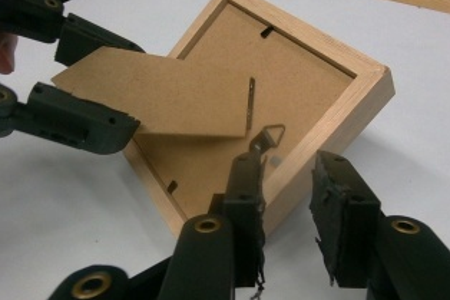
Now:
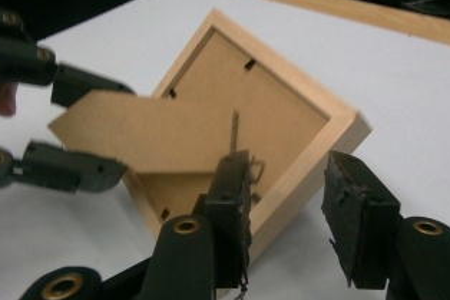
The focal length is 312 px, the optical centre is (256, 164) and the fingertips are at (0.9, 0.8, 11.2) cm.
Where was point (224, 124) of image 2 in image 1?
[240, 88]
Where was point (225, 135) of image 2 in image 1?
[242, 99]
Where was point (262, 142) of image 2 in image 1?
[282, 105]
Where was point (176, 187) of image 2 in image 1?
[186, 157]
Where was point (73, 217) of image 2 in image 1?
[73, 185]
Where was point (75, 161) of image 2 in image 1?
[84, 109]
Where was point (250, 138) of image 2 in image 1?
[268, 102]
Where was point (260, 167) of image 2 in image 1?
[280, 130]
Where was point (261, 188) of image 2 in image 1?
[282, 151]
